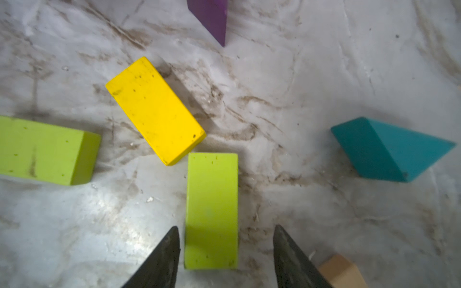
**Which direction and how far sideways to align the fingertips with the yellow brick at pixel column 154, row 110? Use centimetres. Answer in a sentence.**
Compared with the fingertips, the yellow brick at pixel column 154, row 110 sits off to the side by 4.4 centimetres to the left.

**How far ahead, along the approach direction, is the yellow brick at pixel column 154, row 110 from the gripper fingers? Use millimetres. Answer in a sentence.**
For the fingertips to be even with the yellow brick at pixel column 154, row 110, the arm must advance 31 millimetres.

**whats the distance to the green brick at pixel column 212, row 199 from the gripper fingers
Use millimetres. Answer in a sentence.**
The Euclidean distance from the gripper fingertips to the green brick at pixel column 212, row 199 is 23 millimetres.

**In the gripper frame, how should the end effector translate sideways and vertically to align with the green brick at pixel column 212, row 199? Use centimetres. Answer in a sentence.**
Aligning the claw with the green brick at pixel column 212, row 199 in the gripper's frame takes 0.9 centimetres to the left and 2.0 centimetres up.

